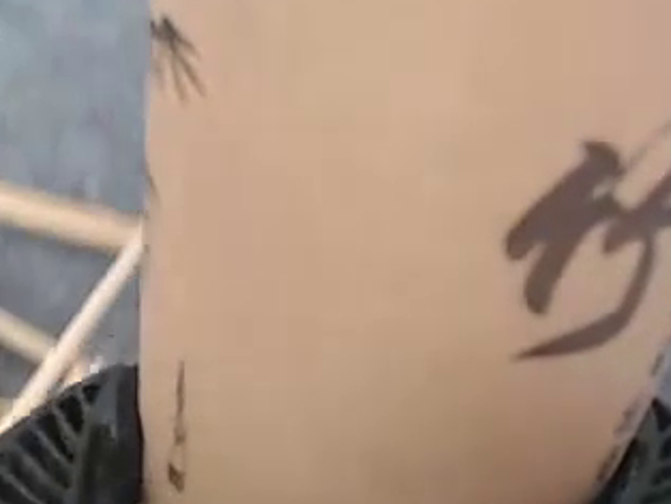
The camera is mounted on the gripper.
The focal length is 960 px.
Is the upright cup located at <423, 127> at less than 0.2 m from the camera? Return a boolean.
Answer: true
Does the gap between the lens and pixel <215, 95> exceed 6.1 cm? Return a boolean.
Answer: true
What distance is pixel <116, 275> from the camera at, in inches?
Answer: 11.7
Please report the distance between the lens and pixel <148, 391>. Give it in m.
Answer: 0.107
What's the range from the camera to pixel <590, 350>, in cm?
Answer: 8.5
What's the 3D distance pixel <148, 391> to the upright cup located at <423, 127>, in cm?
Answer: 5.3
